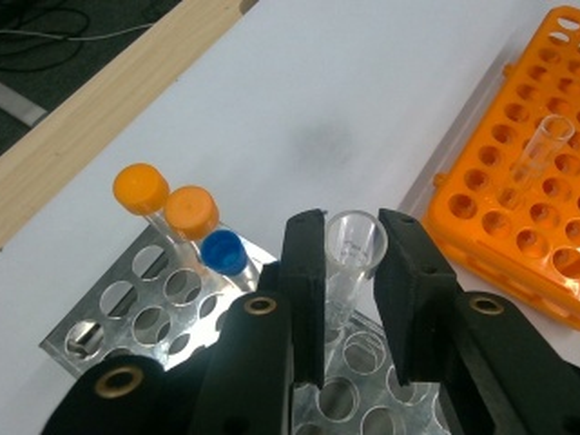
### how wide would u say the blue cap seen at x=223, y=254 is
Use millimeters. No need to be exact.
17 mm

